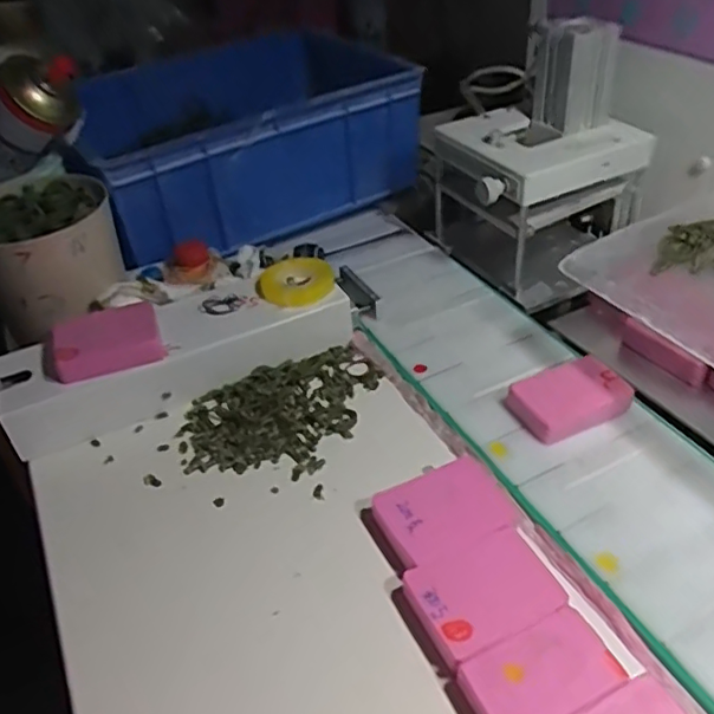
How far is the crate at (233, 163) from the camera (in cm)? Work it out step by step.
Endpoints: (78, 150), (423, 71)
Actual size: about 38.1 cm
Size in pixels = sqrt((423 - 78)^2 + (150 - 71)^2) = 354 px
Focal length: about 690 px
Depth = focal length * actual size / size in pixels = 690 * 38.1 / 354 = 74.3 cm
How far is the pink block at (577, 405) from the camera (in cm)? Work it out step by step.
Endpoints: (517, 419), (620, 376)
Actual size: about 7.4 cm
Size in pixels = sqrt((620 - 517)^2 + (419 - 376)^2) = 112 px
Depth = focal length * actual size / size in pixels = 690 * 7.4 / 112 = 45.6 cm
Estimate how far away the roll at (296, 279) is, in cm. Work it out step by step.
Endpoints: (256, 282), (335, 282)
Actual size: about 6.2 cm
Size in pixels = 335 - 256 = 79 px
Depth = focal length * actual size / size in pixels = 690 * 6.2 / 79 = 54.2 cm
